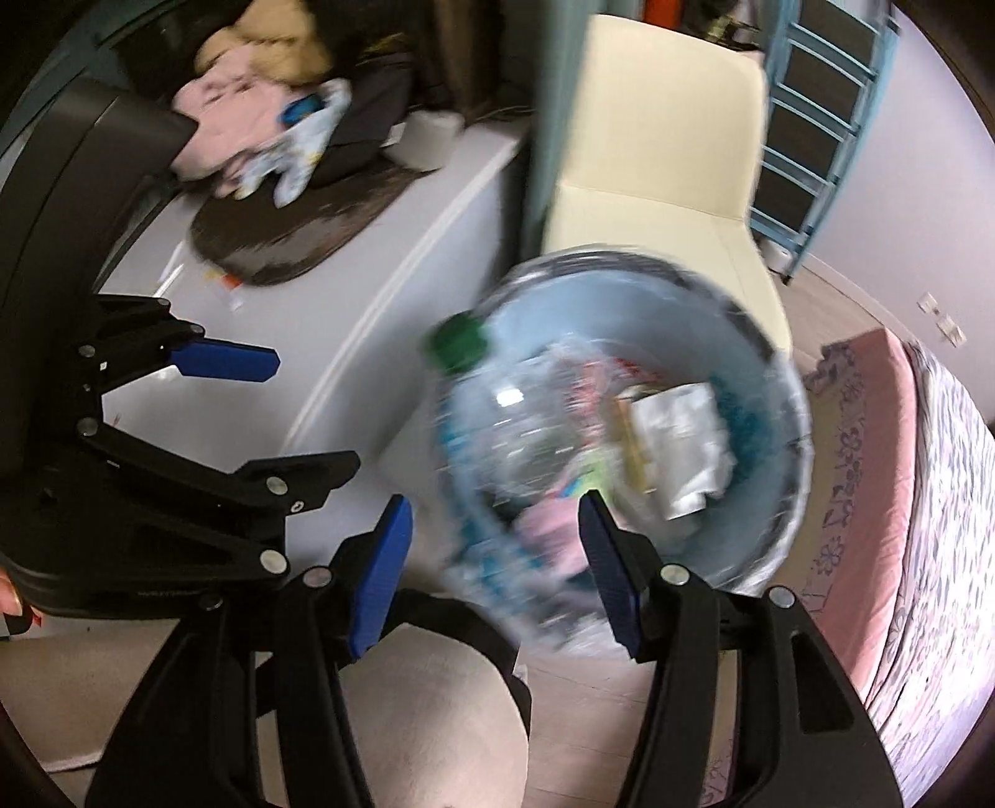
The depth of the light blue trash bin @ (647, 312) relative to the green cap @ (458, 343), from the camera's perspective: farther.
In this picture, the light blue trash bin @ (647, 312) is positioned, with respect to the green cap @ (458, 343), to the right.
